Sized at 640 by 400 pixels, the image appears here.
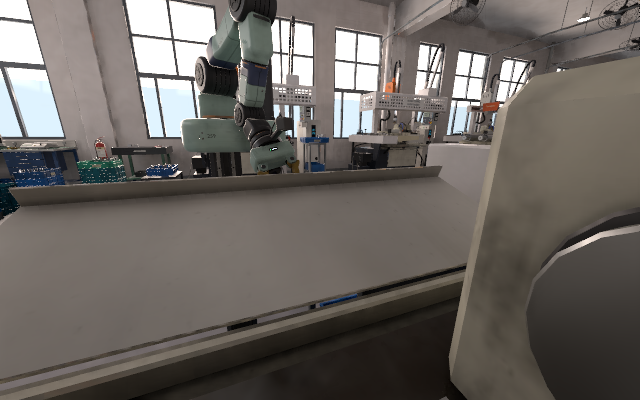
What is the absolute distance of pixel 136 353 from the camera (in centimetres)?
125.9

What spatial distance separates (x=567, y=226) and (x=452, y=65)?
381.48 inches

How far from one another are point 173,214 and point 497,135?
15.16 inches

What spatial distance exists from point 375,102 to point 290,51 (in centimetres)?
192.7

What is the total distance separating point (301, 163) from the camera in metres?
5.675

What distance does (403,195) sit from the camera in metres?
0.476

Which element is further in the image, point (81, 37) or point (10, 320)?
point (81, 37)

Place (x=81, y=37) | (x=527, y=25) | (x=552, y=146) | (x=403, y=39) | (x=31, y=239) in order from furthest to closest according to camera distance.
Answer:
(x=527, y=25)
(x=403, y=39)
(x=81, y=37)
(x=31, y=239)
(x=552, y=146)

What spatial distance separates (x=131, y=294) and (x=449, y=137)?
7.879 meters

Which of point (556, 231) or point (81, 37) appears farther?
point (81, 37)

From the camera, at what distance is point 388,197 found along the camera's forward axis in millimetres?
462

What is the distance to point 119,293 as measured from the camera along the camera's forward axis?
0.779 ft

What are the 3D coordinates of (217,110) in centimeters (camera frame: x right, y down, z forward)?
(-27.0, -23.6, 61.7)

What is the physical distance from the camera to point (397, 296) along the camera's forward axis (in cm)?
28.1

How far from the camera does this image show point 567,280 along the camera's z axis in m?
0.080

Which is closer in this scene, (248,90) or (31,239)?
(31,239)

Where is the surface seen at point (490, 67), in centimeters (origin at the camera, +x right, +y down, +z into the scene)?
(597.3, -464.2, 821.6)

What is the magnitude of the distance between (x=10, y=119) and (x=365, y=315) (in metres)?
17.927

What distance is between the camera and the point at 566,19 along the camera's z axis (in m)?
7.048

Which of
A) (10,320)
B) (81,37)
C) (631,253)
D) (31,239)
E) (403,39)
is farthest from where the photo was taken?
(403,39)

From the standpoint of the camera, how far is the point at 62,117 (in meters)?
4.706

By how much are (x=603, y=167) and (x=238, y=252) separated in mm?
310

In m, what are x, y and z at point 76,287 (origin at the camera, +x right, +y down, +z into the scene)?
(-0.246, 0.089, 0.237)
